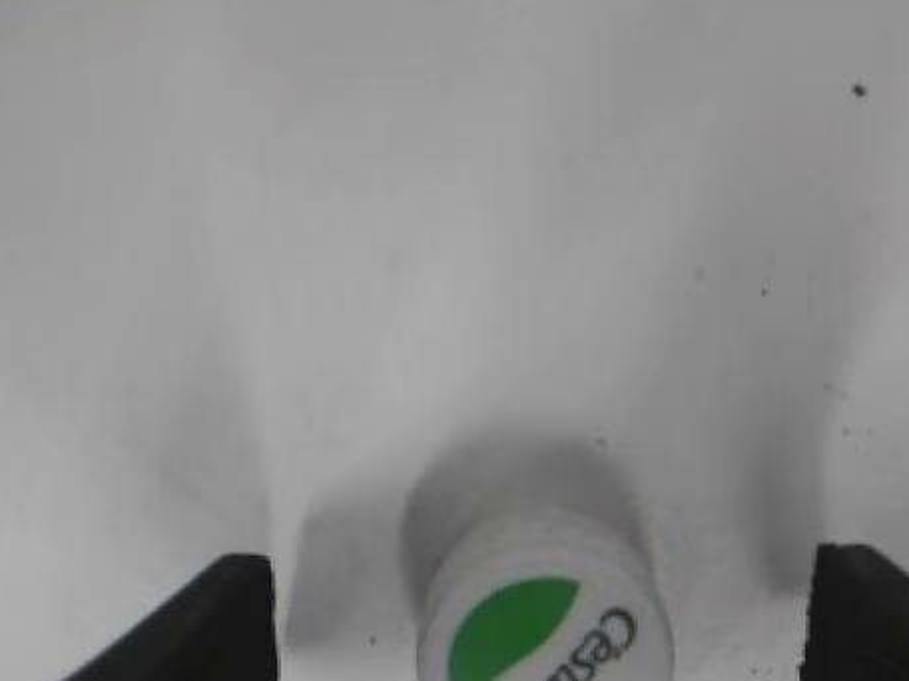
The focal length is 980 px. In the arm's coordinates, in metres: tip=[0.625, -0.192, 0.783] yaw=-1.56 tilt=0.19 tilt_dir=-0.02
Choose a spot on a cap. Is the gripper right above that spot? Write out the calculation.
Cap: pixel (541, 660)
Spot straight below the gripper: (547, 624)
Offset right in the image: about 0.000 m
Offset up in the image: about 0.000 m
Image right, in the arm's axes = (cos(yaw), sin(yaw)) = (cos(-1.56), sin(-1.56)) = (0.011, -1.000)
Image up, in the arm's axes = (-sin(yaw), cos(yaw)) = (1.000, 0.011)
Move = offset right * image right + offset up * image up = 0.000 * (0.011, -1.000) + 0.000 * (1.000, 0.011) = (0.000, 0.000) m
Goal = tip + move = (0.625, -0.192) + (0.000, 0.000) = (0.625, -0.192) m
Distance to move = sqrt(0.000^2 + 0.000^2) = 0.000 m
Lined up (within 0.02 m)? 0.000 < 0.02, so yes
